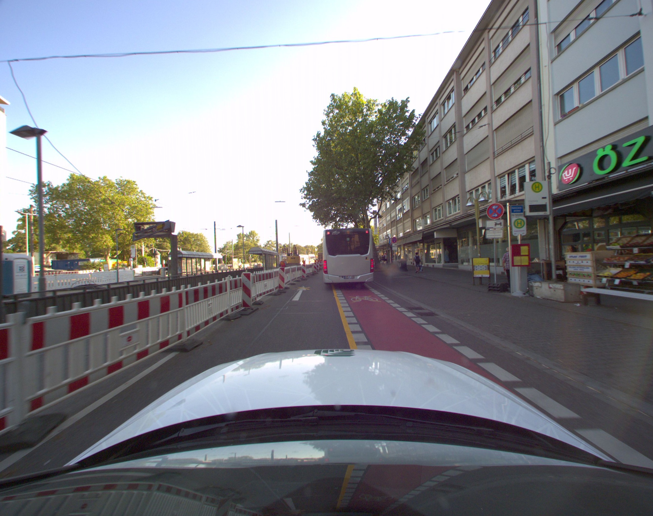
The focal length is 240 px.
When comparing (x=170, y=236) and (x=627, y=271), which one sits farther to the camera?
(x=170, y=236)

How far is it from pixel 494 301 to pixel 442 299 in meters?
1.51

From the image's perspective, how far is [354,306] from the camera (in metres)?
7.79

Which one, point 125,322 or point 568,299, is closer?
point 125,322

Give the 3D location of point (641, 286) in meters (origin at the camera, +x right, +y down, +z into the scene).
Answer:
(10.06, 0.97, 7.92)

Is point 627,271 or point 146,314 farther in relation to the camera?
point 627,271

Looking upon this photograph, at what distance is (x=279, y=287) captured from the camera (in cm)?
1180

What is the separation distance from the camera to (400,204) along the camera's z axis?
36.4 meters

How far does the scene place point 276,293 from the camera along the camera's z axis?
10.7 m

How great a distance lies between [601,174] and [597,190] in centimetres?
46

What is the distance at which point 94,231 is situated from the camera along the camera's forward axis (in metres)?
40.2

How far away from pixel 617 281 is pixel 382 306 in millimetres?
8223

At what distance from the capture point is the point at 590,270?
8585mm

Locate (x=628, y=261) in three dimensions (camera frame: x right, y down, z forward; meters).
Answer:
(9.16, 0.14, 7.52)

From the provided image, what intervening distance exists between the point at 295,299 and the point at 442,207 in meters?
18.2

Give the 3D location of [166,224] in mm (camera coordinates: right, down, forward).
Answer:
(-7025, -1365, 10408)

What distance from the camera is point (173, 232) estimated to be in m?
10.7

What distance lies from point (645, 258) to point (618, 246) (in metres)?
0.88

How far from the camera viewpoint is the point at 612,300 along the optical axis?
22.1 ft

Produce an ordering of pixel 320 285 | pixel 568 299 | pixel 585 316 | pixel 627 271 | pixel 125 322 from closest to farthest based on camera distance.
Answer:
pixel 125 322
pixel 585 316
pixel 568 299
pixel 627 271
pixel 320 285

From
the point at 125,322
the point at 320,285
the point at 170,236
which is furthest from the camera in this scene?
the point at 320,285

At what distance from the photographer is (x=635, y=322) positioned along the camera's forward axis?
4.77 meters

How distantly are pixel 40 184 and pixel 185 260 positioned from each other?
28426 millimetres
